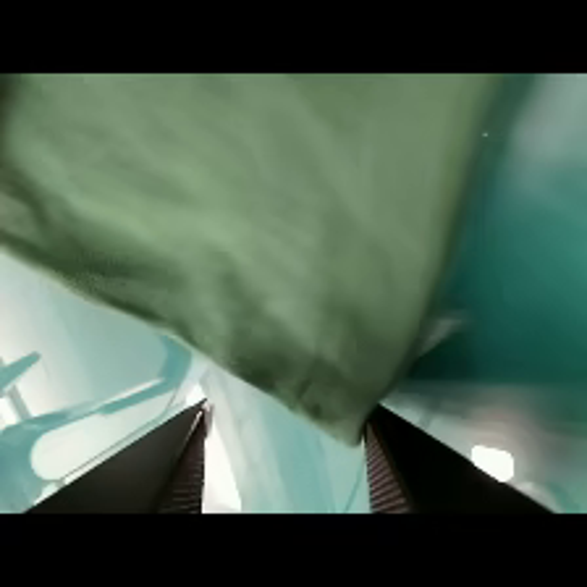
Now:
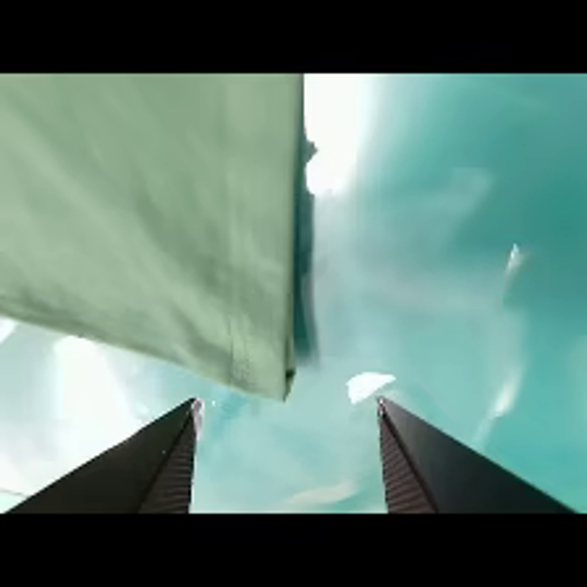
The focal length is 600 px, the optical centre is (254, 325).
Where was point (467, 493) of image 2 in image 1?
on the gripper
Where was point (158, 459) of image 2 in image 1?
on the gripper
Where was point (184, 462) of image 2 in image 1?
on the gripper
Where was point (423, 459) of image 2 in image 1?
on the gripper
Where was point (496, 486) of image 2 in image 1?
on the gripper
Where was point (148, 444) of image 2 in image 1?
on the gripper
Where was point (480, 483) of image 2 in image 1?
on the gripper
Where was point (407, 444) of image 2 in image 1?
on the gripper
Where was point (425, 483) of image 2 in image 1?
on the gripper
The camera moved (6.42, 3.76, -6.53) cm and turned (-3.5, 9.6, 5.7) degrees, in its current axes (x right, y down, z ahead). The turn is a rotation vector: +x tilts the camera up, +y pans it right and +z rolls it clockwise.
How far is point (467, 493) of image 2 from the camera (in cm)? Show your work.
Same point in image 1: it moves with the camera, so can't triangulate
Depth by eye ≈ 11.5 cm
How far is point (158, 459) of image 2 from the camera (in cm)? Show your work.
Same point in image 1: it moves with the camera, so can't triangulate
Depth by eye ≈ 12.7 cm
